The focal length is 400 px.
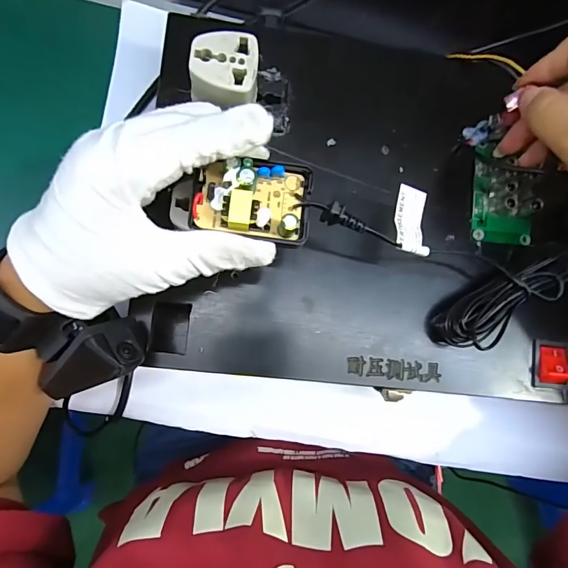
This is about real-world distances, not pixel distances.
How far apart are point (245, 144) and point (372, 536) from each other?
23.0 centimetres

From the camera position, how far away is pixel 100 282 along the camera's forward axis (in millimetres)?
186

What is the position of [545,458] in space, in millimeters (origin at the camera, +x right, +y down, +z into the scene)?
(202, 136, 311)

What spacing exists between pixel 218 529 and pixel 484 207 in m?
0.27

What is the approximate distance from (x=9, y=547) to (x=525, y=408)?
369 mm

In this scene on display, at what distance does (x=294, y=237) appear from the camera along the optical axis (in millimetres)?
201

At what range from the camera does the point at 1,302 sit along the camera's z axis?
186 millimetres

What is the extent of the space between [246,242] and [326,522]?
18.7 centimetres

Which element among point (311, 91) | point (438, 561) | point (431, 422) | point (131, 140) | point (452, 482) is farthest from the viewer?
point (452, 482)

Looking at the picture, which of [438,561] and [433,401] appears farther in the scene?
[433,401]

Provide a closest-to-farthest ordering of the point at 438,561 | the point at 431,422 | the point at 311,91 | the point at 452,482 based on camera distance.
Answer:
the point at 438,561 < the point at 311,91 < the point at 431,422 < the point at 452,482

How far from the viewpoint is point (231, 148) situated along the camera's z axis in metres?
0.17

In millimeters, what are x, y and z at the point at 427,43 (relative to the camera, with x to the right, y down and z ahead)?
(113, -189, 333)

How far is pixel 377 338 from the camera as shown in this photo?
256 millimetres

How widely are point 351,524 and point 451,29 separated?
0.36 meters

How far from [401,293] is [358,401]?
9.8cm

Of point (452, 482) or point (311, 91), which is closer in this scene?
point (311, 91)

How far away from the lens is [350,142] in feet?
0.90

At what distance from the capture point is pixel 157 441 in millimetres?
479

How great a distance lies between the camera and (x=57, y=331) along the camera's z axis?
21.0cm

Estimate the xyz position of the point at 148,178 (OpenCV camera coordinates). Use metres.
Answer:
(-0.057, -0.044, 0.172)

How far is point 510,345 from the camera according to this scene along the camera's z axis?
267mm

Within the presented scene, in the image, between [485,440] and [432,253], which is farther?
[485,440]
